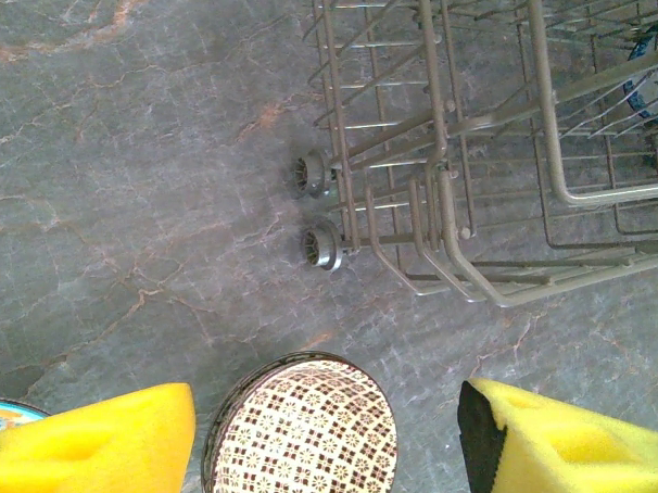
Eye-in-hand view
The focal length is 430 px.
camera depth of the brown-pink bowl at <303, 433>: 270 mm
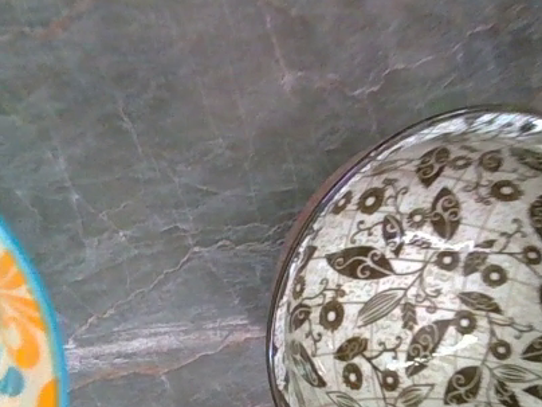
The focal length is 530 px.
camera depth of point <533, 75>: 194 mm
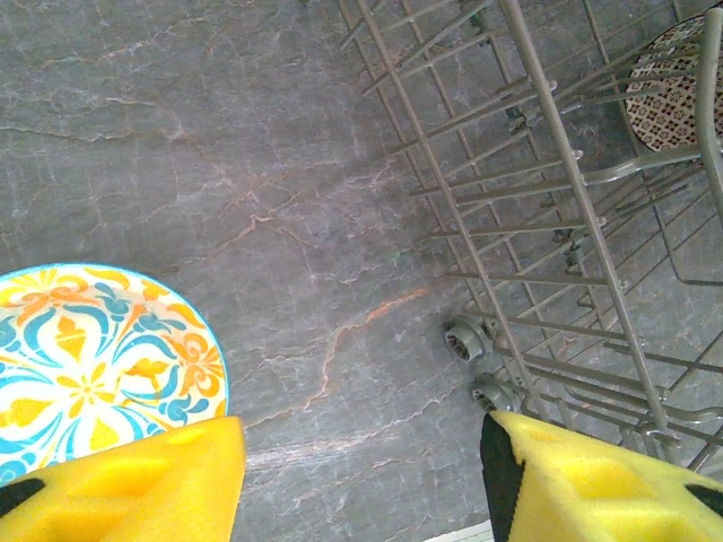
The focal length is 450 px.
camera depth of the orange-teal bowl at <96, 367>: 223 mm
